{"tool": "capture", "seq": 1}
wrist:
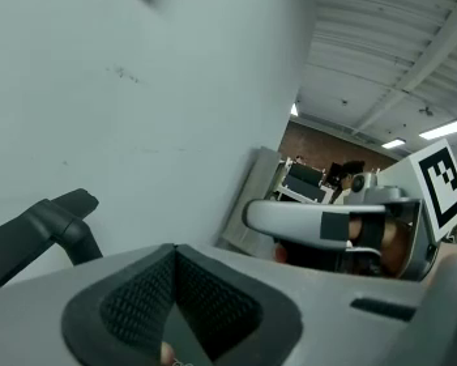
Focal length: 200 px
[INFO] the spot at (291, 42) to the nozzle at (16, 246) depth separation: 106.1cm
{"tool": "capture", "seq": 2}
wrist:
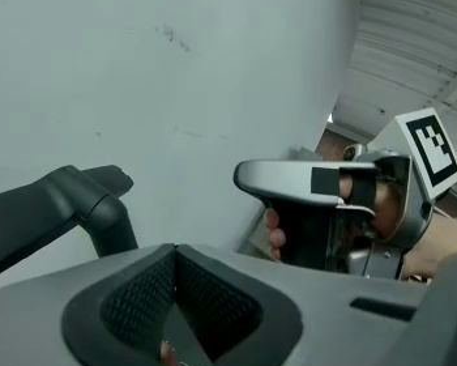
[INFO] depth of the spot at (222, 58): 37.2cm
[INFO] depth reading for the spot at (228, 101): 46.0cm
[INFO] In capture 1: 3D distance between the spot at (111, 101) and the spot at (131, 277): 34.3cm
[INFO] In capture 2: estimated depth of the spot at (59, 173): 12.1cm
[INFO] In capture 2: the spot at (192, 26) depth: 27.5cm
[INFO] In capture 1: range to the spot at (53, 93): 20.0cm
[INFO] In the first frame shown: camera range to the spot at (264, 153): 124.2cm
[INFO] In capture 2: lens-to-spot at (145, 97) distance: 27.9cm
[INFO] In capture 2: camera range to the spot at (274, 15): 43.9cm
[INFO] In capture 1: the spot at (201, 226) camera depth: 101.9cm
